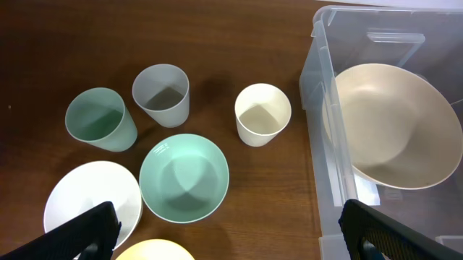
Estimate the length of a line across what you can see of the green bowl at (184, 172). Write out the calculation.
True span ≈ 12.1 cm
Opposite edges: (139, 178), (228, 178)
Apparent span = 228 - 139 = 89 px
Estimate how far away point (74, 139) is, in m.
0.379
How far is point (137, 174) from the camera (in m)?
0.361
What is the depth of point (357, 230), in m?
0.085
